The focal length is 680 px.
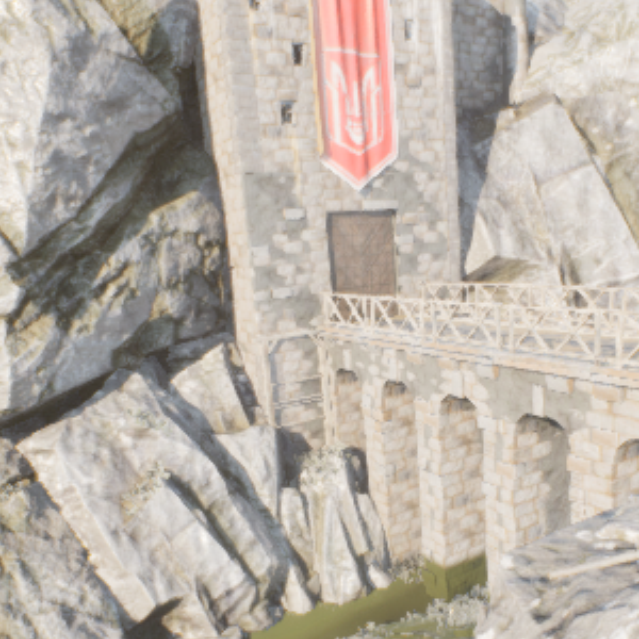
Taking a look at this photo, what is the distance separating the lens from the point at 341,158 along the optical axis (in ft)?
80.7

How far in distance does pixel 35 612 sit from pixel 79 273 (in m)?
9.60

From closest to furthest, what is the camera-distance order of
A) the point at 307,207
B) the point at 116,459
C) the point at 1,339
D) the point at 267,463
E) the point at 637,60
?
1. the point at 1,339
2. the point at 116,459
3. the point at 267,463
4. the point at 307,207
5. the point at 637,60

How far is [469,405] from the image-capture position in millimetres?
19821

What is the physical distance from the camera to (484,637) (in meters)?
5.07

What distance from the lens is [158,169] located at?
24043mm

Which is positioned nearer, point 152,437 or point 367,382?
point 152,437

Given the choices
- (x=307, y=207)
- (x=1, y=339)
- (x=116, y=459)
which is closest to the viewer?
(x=1, y=339)

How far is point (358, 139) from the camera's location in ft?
81.5

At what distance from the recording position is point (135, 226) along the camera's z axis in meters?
22.4

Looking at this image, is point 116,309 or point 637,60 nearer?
point 116,309

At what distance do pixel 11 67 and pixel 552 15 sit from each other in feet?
82.2

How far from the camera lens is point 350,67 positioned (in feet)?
80.5

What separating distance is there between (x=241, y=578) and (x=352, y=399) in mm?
7810

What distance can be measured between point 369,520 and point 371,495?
36.7 inches

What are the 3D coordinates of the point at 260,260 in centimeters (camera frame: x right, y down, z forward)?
(-189, -184, 2357)

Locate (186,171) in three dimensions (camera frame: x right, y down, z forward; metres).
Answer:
(-4.42, -4.87, 24.36)

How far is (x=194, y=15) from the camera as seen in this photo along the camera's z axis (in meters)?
24.1

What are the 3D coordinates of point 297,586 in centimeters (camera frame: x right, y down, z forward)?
(-69, 860, 2105)

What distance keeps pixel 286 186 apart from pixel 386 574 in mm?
13526

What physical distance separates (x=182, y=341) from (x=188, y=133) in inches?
290

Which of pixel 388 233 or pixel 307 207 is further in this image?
pixel 388 233

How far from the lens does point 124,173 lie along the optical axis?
2230 centimetres
